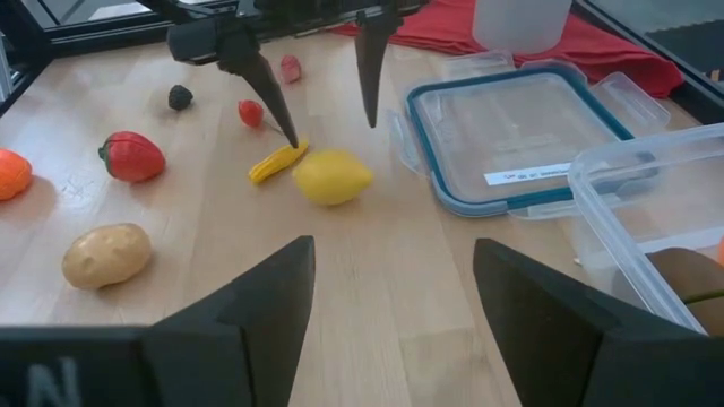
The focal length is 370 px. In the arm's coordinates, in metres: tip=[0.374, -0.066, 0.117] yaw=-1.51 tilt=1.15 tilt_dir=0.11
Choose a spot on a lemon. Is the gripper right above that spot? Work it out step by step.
Lemon: at (332, 176)
Spot straight below the gripper: (404, 399)
Offset right in the image ≈ -0.041 m
Offset up in the image ≈ 0.142 m
Image right, in the arm's axes = (cos(yaw), sin(yaw)) = (cos(-1.51), sin(-1.51)) = (0.061, -0.998)
Image up, in the arm's axes = (-sin(yaw), cos(yaw)) = (0.998, 0.061)
Move = offset right × image right + offset up × image up = -0.041 × (0.061, -0.998) + 0.142 × (0.998, 0.061) = (0.139, 0.050) m
New position = tip + move = (0.374, -0.066) + (0.139, 0.050) = (0.513, -0.016) m
Distance to move = √(0.139² + 0.050²) = 0.148 m
Lined up (within 0.02 m)? 0.148 ≥ 0.02, so no
